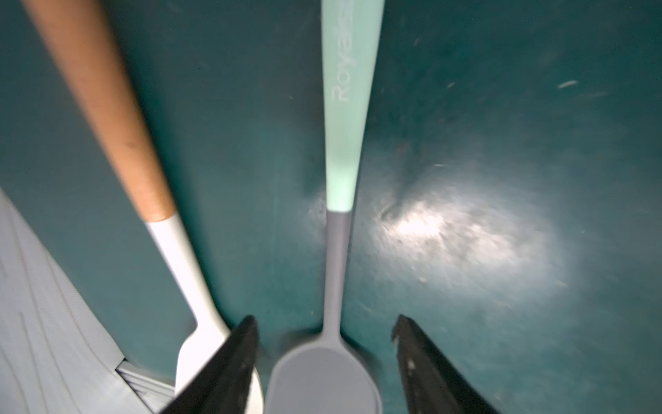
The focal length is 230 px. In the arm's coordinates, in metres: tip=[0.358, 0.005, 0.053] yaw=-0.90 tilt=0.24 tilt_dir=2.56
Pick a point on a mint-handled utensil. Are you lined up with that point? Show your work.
Mint-handled utensil: at (320, 380)
Going straight down, the gripper lands at: (343, 259)
Gap right in the picture ~ -0.013 m
Gap up in the picture ~ -0.121 m
Picture right, in the arm's axes = (cos(yaw), sin(yaw)) = (cos(-0.90), sin(-0.90)) = (0.622, -0.783)
Picture up, in the arm's axes = (-sin(yaw), cos(yaw)) = (0.783, 0.622)
Move = gap right * picture right + gap up * picture up = -0.013 * (0.622, -0.783) + (-0.121) * (0.783, 0.622) = (-0.103, -0.065) m
Goal = tip + move = (0.358, 0.005) + (-0.103, -0.065) = (0.255, -0.060) m
Distance to move = sqrt((-0.103)**2 + (-0.065)**2) = 0.122 m
Lined up (within 0.02 m)? 0.122 >= 0.02, so no
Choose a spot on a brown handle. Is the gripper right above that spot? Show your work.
Brown handle: at (70, 22)
Going straight down, the gripper lands at: (343, 259)
Gap right in the picture ~ -0.105 m
Gap up in the picture ~ 0.101 m
Picture right, in the arm's axes = (cos(yaw), sin(yaw)) = (cos(-0.90), sin(-0.90)) = (0.622, -0.783)
Picture up, in the arm's axes = (-sin(yaw), cos(yaw)) = (0.783, 0.622)
Move = gap right * picture right + gap up * picture up = -0.105 * (0.622, -0.783) + 0.101 * (0.783, 0.622) = (0.014, 0.145) m
Goal = tip + move = (0.358, 0.005) + (0.014, 0.145) = (0.372, 0.150) m
Distance to move = sqrt(0.014**2 + 0.145**2) = 0.146 m
Lined up (within 0.02 m)? 0.146 >= 0.02, so no
